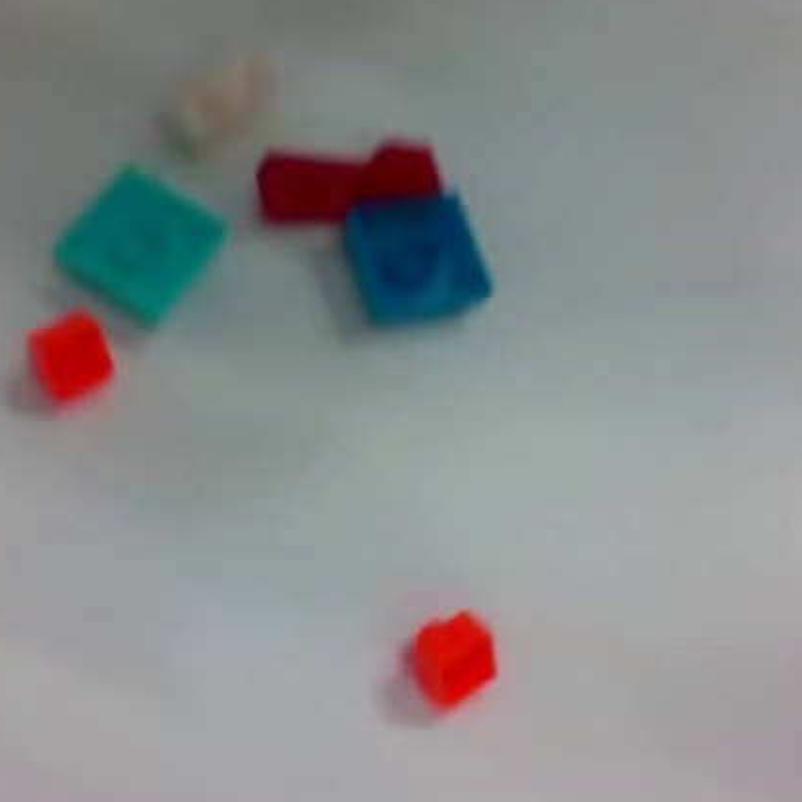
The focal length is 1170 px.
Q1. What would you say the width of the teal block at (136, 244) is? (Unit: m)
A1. 0.033

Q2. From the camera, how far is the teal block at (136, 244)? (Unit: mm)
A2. 296

